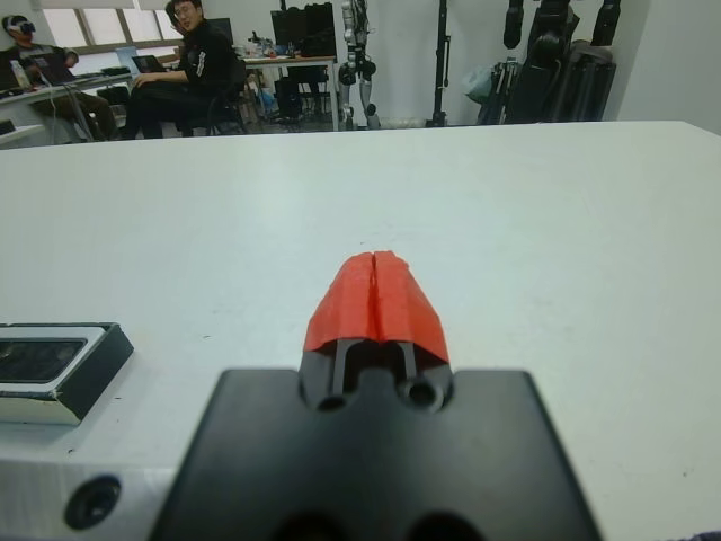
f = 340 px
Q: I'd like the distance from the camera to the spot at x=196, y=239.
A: 30.3 cm
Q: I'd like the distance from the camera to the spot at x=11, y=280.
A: 25.7 cm
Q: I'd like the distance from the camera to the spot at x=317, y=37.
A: 298.7 cm
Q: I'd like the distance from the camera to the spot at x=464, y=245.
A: 27.8 cm
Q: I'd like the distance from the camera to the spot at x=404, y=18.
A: 233.3 cm
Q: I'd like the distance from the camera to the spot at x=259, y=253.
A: 27.8 cm
